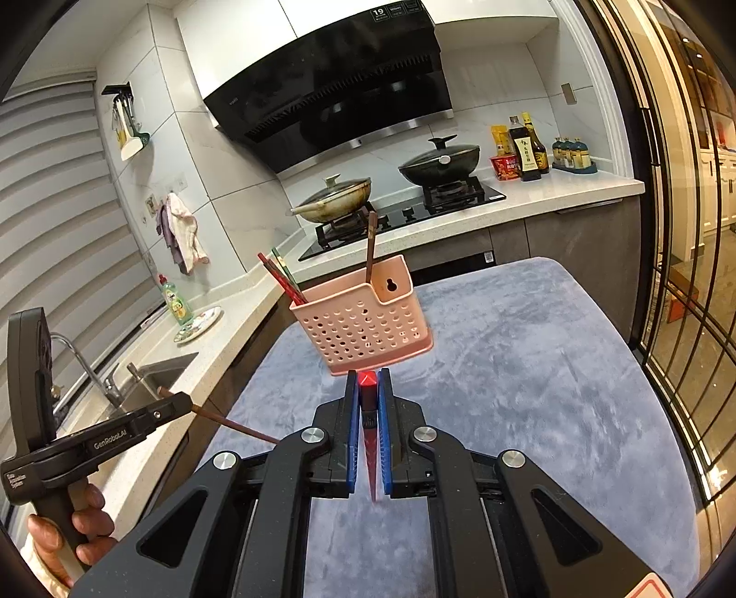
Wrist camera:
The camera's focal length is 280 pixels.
Operator: Find the distance between point <342, 337> and the camera. Tell me briefly.
Robot: Maybe 17.4 inches.
Operator: how far point <422, 234> from point <173, 386>
Tell me briefly.
Robot: Looks like 30.6 inches.
Operator: Can you measure point <281, 302> to point <466, 108>? Tell me briefly.
Robot: ~46.0 inches
Operator: Work out how far point <422, 234> is from the camera's viewpoint. Tell me briefly.
Robot: Looks like 31.4 inches.
Operator: is point <173, 386> more distant from the lens than point <466, 108>
Robot: No.
